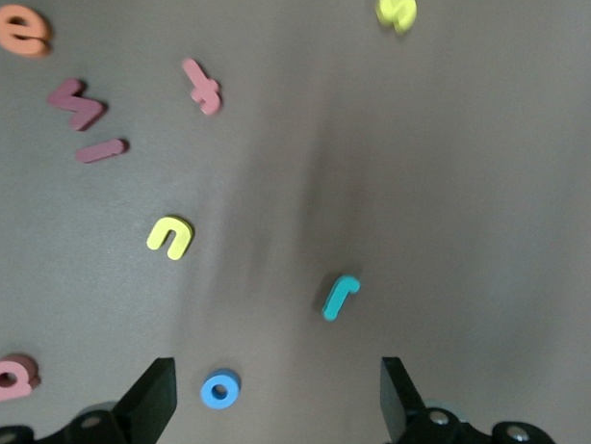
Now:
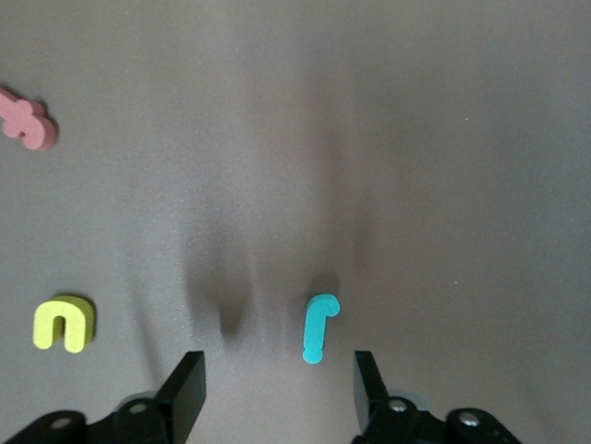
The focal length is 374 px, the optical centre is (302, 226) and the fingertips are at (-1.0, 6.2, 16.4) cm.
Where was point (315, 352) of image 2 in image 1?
[332, 312]
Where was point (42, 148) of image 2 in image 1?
[211, 114]
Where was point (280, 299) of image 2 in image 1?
[319, 270]
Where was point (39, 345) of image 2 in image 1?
[150, 245]
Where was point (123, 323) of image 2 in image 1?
[209, 250]
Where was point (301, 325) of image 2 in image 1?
[327, 292]
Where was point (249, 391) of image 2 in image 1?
[274, 330]
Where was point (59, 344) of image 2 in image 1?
[163, 249]
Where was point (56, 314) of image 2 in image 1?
[171, 228]
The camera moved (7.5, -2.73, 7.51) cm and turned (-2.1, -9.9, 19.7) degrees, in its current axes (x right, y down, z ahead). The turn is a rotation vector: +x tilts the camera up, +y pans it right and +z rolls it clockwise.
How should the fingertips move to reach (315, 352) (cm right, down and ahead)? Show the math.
Same point in image 1: (332, 312)
Lens distortion: small
With the camera's turn undone = (332, 312) rotated by (2.1, 9.9, -19.7) degrees = (423, 274)
Disparity in x = 423 − 315 = 108 px
Pixels from centre = 423 − 302 = 121 px
Depth = (focal length × move right − pixels from centre × move ahead) ÷ disparity = (374 × 7.5 − 121 × 7.51) ÷ 108 = (2805 − 908.71) ÷ 108 = 1896.29 ÷ 108 = 17.6 cm
Right of the camera = (x − centre x) × depth ÷ focal length = (315 − 302) × 17.6 ÷ 374 = 0.6 cm
Down from the camera = (y − centre y) × depth ÷ focal length = (352 − 226) × 17.6 ÷ 374 = 5.9 cm
Offset = (right, down, depth) − fingertips = (0.6, 5.9, 17.6) − (-1.0, 6.2, 16.4) = (1.6, -0.3, 1.2) cm
Between the fingers? maybe
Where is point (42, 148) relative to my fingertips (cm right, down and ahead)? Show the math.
Same point in image 1: (211, 114)
Lens distortion: small
With the camera's turn undone = (211, 114) rotated by (2.1, 9.9, -19.7) degrees = (242, 129)
Disparity in x = 242 − 42 = 200 px
Pixels from centre = 242 − 302 = -60 px
Depth = (focal length × move right − pixels from centre × move ahead) ÷ disparity = (374 × 7.5 − (-60) × 7.51) ÷ 200 = (2805 − (-450.6)) ÷ 200 = 3255.6 ÷ 200 = 16.3 cm
Right of the camera = (x − centre x) × depth ÷ focal length = (42 − 302) × 16.3 ÷ 374 = -11.3 cm
Down from the camera = (y − centre y) × depth ÷ focal length = (148 − 226) × 16.3 ÷ 374 = -3.4 cm
Offset = (right, down, depth) − fingertips = (-11.3, -3.4, 16.3) − (-1.0, 6.2, 16.4) = (-10.3, -9.6, -0.1) cm
Between the fingers? no
